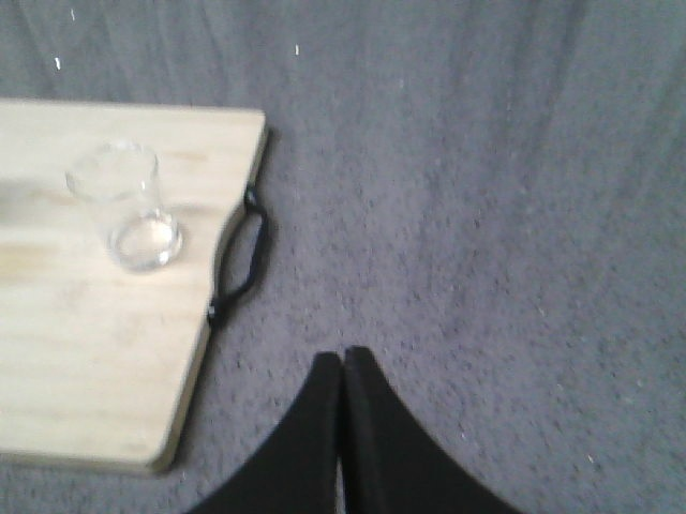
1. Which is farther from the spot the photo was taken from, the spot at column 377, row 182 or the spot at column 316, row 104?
the spot at column 316, row 104
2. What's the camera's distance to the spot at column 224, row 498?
approx. 2.5 inches
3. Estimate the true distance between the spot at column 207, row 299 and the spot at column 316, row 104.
approx. 9.4 inches
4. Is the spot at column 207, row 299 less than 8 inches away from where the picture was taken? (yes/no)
no
